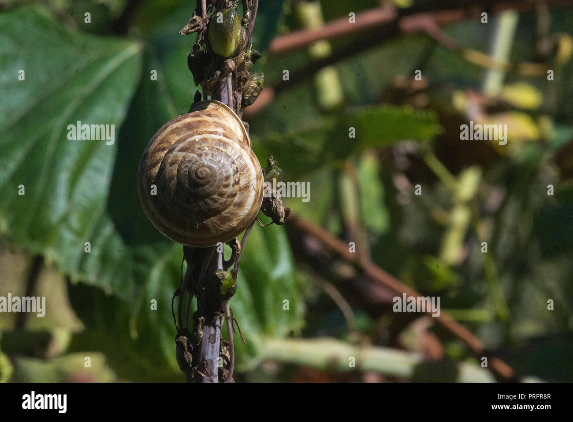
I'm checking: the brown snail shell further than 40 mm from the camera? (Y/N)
Y
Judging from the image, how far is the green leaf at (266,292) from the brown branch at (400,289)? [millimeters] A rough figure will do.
The distance is about 30 mm.
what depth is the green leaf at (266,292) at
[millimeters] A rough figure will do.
Roughly 145 mm from the viewpoint.
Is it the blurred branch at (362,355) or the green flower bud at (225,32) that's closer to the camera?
The green flower bud is in front.
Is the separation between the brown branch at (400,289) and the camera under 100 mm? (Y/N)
N
